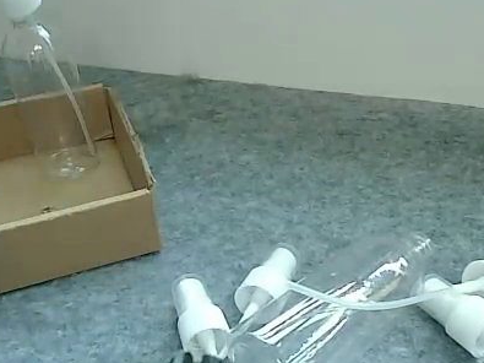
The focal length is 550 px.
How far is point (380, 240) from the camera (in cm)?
31.0
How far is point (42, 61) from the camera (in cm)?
33.5
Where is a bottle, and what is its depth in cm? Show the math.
Position in the image: (43, 79)
Edge pixels: (8, 79), (65, 60)
Span in pixels = √((65 − 8)² + (79 − 60)²) = 60 px
Physical span ≈ 3.6 cm
Distance from the camera = focal length × physical span / span in pixels = 550 × 3.6 / 60 = 33.0 cm
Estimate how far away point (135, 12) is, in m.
0.481
